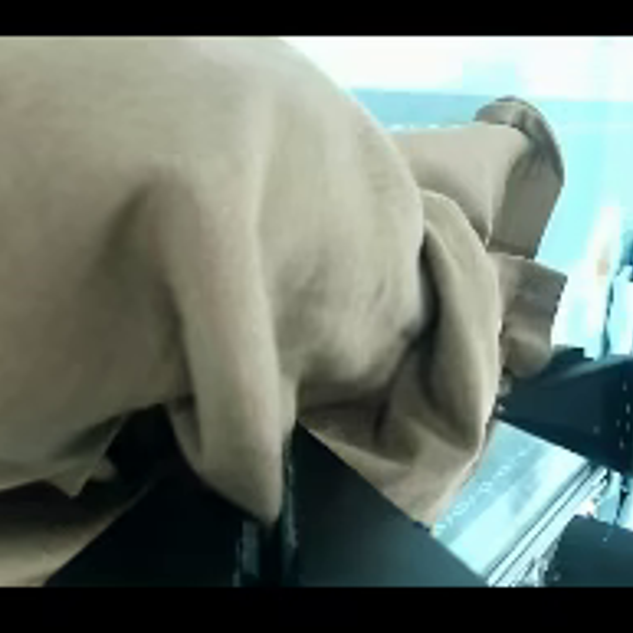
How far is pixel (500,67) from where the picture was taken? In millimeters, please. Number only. 426
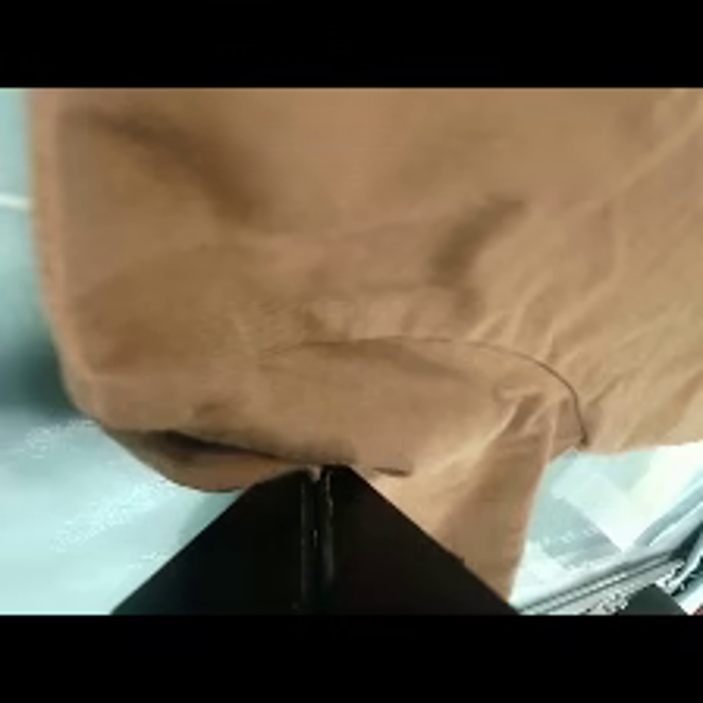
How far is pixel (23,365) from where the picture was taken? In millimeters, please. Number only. 121
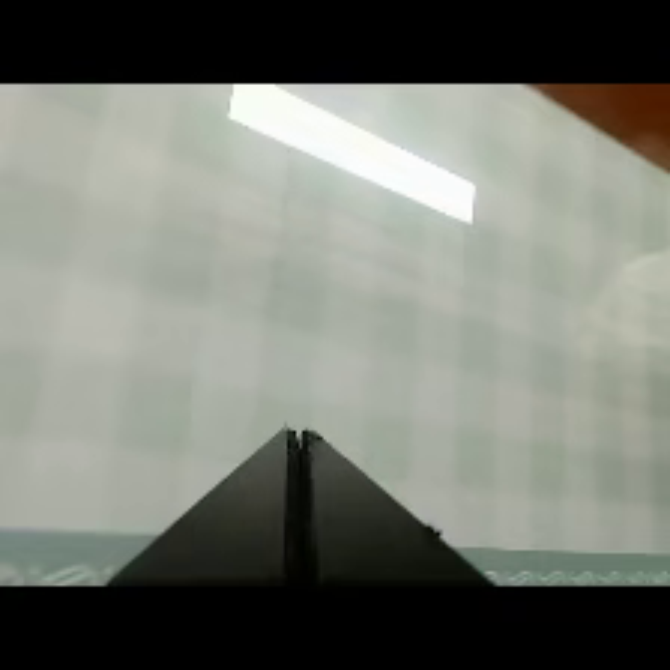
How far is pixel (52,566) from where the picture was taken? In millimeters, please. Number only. 321
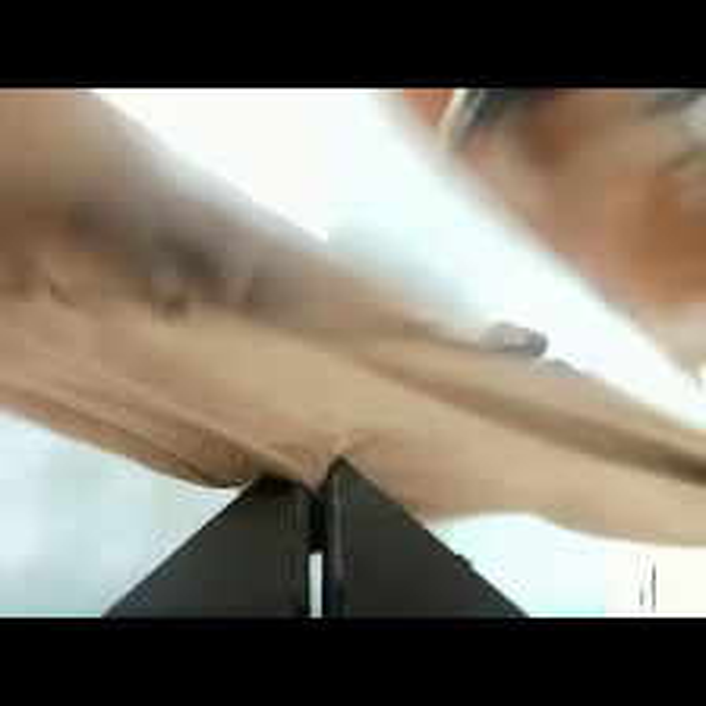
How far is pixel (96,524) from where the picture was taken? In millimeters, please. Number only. 451
